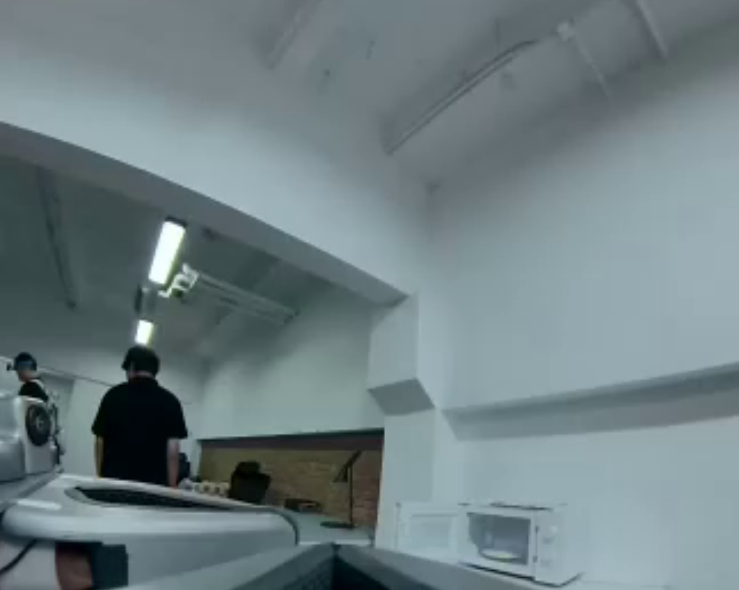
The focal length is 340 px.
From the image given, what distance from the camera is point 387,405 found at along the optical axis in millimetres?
2007

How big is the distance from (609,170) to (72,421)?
7.370 m

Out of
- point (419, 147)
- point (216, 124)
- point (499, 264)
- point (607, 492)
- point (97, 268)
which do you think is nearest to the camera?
point (607, 492)

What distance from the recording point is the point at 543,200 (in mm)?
1821

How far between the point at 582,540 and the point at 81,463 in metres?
6.789

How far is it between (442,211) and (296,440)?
97.82 inches

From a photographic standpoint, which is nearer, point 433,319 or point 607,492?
point 607,492

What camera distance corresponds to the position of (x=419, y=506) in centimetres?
108.2

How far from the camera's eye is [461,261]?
212.9 cm

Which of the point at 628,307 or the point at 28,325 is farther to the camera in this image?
the point at 28,325

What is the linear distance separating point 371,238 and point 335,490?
192.3 cm

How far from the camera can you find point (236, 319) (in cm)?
483.8

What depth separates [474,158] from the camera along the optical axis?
7.887ft

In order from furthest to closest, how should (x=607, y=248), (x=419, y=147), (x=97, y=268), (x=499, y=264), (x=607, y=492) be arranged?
(x=97, y=268) > (x=419, y=147) > (x=499, y=264) > (x=607, y=248) > (x=607, y=492)

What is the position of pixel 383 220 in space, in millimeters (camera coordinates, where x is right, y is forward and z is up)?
(85, 2181, 460)

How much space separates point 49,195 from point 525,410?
455.3 cm

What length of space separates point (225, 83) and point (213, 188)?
75.2cm

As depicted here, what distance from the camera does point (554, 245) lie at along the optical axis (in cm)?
166.1

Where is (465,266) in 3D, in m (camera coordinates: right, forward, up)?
(0.571, 2.078, 0.180)

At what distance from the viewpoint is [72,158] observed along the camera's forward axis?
3.984 feet

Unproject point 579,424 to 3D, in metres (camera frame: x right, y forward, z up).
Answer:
(0.951, 1.340, -0.530)

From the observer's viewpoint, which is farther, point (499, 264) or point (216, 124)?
point (499, 264)

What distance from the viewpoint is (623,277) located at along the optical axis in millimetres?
1327
